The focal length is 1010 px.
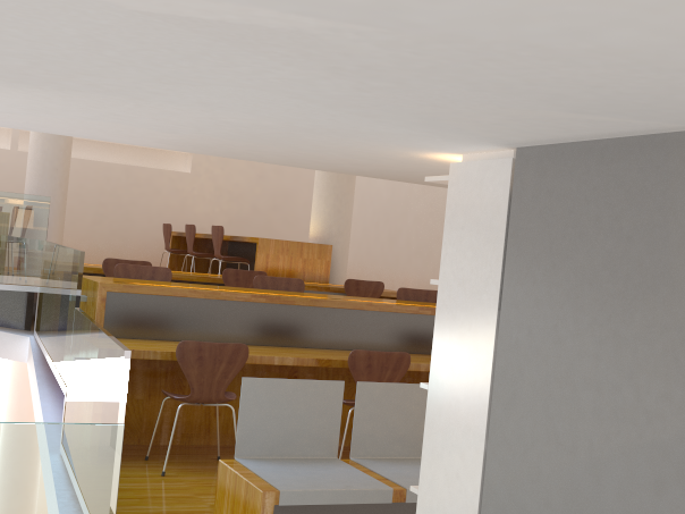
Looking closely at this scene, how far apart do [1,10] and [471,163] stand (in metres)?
1.65

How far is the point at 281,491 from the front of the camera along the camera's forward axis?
362cm

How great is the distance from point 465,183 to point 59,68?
1.30 meters

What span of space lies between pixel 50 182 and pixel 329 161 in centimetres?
721

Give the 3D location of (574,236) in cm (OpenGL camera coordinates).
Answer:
(59, 5, -253)

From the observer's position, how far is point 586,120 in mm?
2208

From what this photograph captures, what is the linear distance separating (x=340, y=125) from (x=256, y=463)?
5.91 ft

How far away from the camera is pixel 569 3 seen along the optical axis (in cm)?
128

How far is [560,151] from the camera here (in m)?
2.61

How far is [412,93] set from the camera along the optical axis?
2.08 metres

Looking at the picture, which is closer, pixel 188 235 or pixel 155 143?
pixel 155 143

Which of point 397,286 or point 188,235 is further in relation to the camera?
point 397,286

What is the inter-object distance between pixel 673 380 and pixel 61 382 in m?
4.50

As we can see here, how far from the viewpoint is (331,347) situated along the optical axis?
20.9 feet

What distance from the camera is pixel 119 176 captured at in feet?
41.2

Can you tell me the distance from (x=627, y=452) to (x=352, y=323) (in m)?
4.18

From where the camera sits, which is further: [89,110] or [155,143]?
[155,143]

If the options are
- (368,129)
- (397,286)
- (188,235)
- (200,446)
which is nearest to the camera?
(368,129)

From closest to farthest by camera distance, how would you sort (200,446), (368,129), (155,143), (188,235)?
(368,129)
(155,143)
(200,446)
(188,235)

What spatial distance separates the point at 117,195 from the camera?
12554 mm

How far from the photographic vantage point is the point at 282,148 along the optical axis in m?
3.47

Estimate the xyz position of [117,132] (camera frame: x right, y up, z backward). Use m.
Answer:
(-0.78, 0.43, -3.49)

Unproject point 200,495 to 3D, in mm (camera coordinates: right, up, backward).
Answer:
(-677, -1134, -4806)
